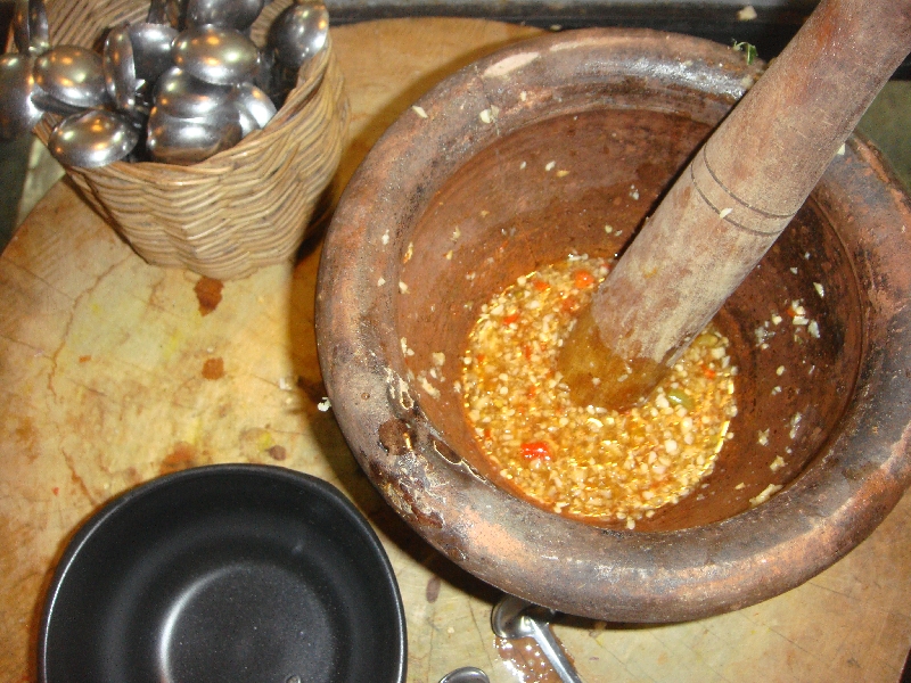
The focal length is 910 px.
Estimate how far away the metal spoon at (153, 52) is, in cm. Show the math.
Edge pixels: (151, 22), (151, 82)
Physical span parallel to the image plane: about 3.6 cm
Span in the image = 82 - 22 = 60 px
Depth = focal length * physical span / span in the image = 910 * 3.6 / 60 = 54.6 cm
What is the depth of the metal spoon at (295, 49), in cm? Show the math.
Edge pixels: (328, 12), (269, 92)
Physical span parallel to the image plane: about 5.8 cm
Span in the image = sqrt((328 - 269)^2 + (92 - 12)^2) = 99 px
Depth = focal length * physical span / span in the image = 910 * 5.8 / 99 = 53.3 cm
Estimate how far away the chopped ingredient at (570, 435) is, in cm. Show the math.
Edge pixels: (460, 390), (734, 390)
Physical span parallel to the image plane: about 15.3 cm
Span in the image = 734 - 460 = 274 px
Depth = focal length * physical span / span in the image = 910 * 15.3 / 274 = 50.8 cm
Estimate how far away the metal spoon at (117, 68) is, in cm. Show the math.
Edge pixels: (115, 26), (124, 111)
Physical span parallel to the image plane: about 4.9 cm
Span in the image = sqrt((124 - 115)^2 + (111 - 26)^2) = 85 px
Depth = focal length * physical span / span in the image = 910 * 4.9 / 85 = 52.5 cm
